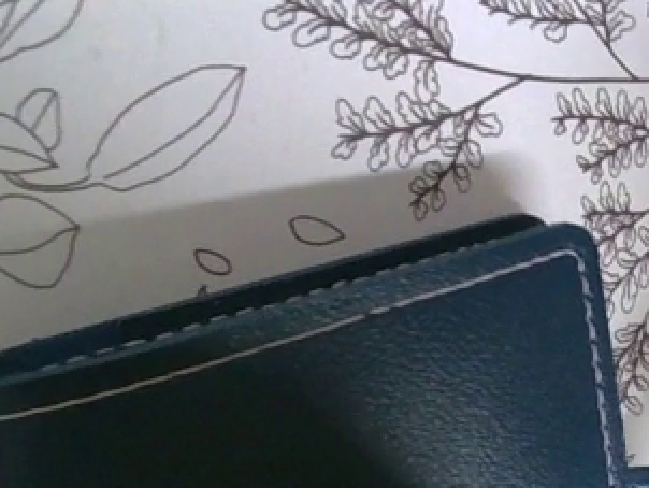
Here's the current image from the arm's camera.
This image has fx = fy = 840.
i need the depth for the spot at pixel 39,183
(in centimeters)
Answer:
9.1 centimeters
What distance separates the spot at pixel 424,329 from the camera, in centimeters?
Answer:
9.2 centimeters
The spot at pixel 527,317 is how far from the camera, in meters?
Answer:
0.098 meters
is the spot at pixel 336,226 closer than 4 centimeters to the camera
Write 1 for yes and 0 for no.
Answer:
0
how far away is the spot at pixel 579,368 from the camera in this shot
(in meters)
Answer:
0.101 meters
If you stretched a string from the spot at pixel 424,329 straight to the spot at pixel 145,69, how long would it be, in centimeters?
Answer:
4.1 centimeters
